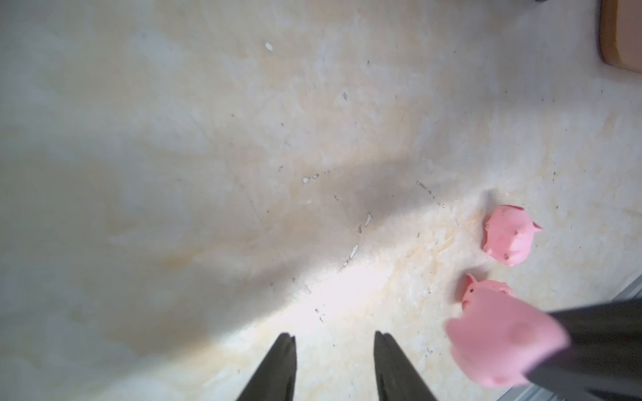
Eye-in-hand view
<question>to reach the pink pig located at (511, 229) do the jaws go right? (yes/no)</question>
<answer>yes</answer>
<question>Quick check: fingertips to the pink pig located at (511, 229), along the approach axis, how far? Round it. Tell me briefly.</question>
<answer>Approximately 0.08 m.</answer>
